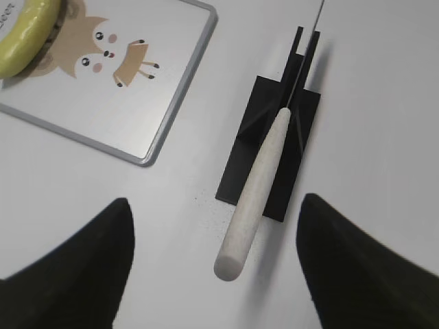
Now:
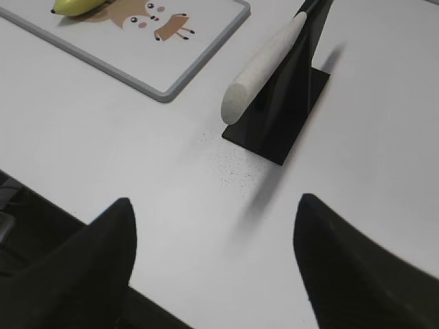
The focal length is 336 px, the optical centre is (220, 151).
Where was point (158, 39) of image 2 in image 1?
[120, 85]
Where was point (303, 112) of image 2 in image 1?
[296, 154]
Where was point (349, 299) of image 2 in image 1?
on the gripper
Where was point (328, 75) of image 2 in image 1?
[318, 95]
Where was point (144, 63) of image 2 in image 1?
[112, 122]
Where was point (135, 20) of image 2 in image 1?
[87, 61]
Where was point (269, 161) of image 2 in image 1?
[269, 218]
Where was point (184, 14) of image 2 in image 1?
[142, 41]
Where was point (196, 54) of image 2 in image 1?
[167, 96]
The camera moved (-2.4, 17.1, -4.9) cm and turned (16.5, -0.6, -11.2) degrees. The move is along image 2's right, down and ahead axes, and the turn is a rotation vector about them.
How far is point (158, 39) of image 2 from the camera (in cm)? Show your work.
Match in image 1: (120, 85)
Lens distortion: small
Corrected for the turn = (120, 85) rotated by (-16.5, 0.6, 11.2) degrees = (131, 165)
Parallax in y = 165 - 39 = 126 px
Pixels from centre = 165 - 151 = 14 px
Depth = (focal length * move down - pixels from centre * move ahead) / parallax = (336 * 17.1 - 14 * (-4.9)) / 126 = (5745.6 - (-68.6)) / 126 = 5814.2 / 126 = 46.1 cm
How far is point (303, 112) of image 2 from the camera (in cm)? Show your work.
Match in image 1: (296, 154)
Lens distortion: small
Corrected for the turn = (296, 154) rotated by (-16.5, 0.6, 11.2) degrees = (292, 270)
Parallax in y = 270 - 112 = 158 px
Pixels from centre = 270 - 151 = 119 px
Depth = (focal length * move down - pixels from centre * move ahead) / parallax = (336 * 17.1 - 119 * (-4.9)) / 158 = (5745.6 - (-583.1)) / 158 = 6328.7 / 158 = 40.1 cm
